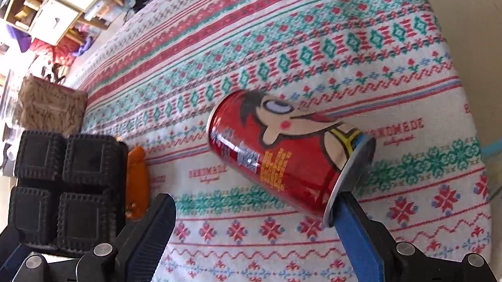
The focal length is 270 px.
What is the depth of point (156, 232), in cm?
7.7
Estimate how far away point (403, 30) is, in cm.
15.7
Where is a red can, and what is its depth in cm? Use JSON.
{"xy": [304, 156], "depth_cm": 11.9}
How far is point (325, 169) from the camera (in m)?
0.111
